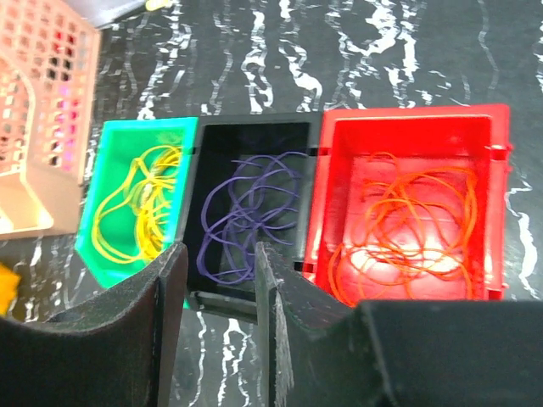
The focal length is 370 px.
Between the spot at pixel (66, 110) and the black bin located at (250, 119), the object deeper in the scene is the spot at pixel (66, 110).
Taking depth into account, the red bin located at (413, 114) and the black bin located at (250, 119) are 12.9 centimetres apart.
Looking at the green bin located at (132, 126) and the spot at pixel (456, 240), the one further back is the green bin located at (132, 126).
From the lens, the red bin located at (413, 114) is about 26.9 centimetres away.
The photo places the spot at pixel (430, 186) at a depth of 32.7 centimetres.
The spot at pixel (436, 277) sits 31.0 centimetres from the camera.
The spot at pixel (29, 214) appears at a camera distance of 49.2 centimetres.
